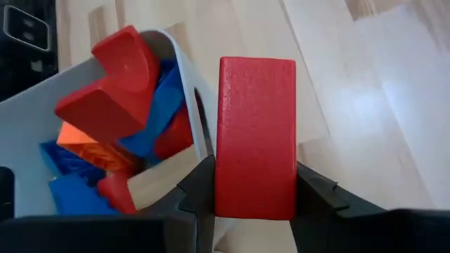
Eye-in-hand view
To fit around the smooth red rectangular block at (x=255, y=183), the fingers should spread 2.9 centimeters.
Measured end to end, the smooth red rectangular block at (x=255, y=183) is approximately 6.0 centimeters.
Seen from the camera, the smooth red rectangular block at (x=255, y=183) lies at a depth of 8.3 centimeters.
